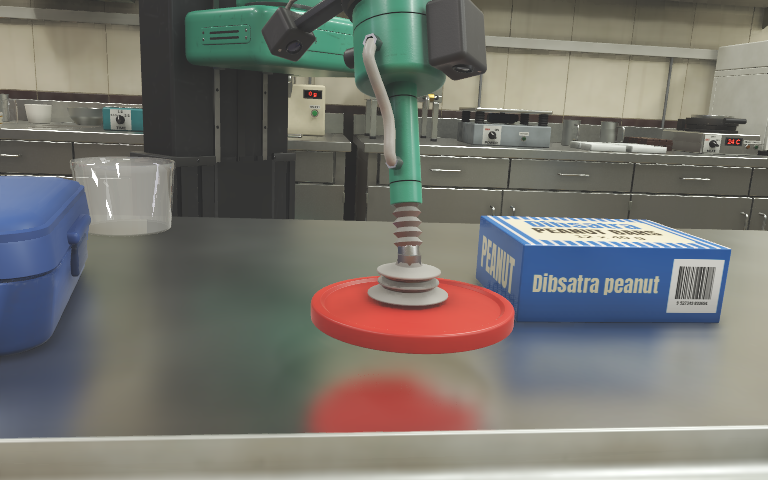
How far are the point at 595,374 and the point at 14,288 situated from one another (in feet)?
1.029

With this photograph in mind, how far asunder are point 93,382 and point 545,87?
3154mm

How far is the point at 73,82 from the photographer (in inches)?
114.89

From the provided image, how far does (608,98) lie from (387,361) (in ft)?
10.552

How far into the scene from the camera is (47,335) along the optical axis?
1.135ft

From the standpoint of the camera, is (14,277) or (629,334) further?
(629,334)

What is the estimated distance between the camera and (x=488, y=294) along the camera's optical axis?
351mm

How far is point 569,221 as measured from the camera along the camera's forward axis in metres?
0.506

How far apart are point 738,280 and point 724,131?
257.8 cm

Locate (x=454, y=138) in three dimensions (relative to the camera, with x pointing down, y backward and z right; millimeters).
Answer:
(-518, -3140, 360)

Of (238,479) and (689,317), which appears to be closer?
(238,479)

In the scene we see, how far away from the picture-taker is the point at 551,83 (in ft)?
10.425

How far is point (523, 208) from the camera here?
2.580 m

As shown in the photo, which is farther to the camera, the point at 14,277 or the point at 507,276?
the point at 507,276

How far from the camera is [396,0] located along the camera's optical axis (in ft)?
1.076

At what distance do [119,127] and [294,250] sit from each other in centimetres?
210.2

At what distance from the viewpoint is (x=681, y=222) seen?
2.675 metres

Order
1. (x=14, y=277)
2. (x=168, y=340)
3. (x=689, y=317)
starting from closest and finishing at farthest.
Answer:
(x=14, y=277) < (x=168, y=340) < (x=689, y=317)

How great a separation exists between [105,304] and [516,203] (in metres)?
2.286

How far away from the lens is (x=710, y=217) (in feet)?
8.810

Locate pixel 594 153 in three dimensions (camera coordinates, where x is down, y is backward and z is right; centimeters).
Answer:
(-35.8, -254.6, 87.1)

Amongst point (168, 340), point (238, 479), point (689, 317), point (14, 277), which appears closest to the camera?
point (238, 479)

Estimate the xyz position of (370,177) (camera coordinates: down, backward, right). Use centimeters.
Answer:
(-25.4, -249.7, -5.5)
